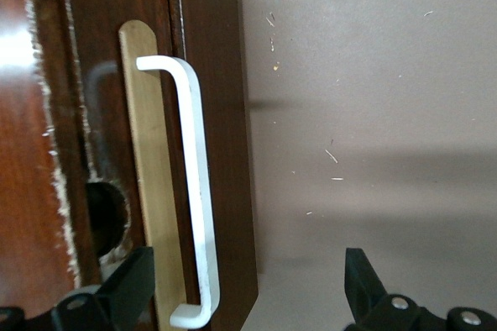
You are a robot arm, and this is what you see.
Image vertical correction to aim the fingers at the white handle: down
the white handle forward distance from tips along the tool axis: 2.8 centimetres
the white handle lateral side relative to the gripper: left
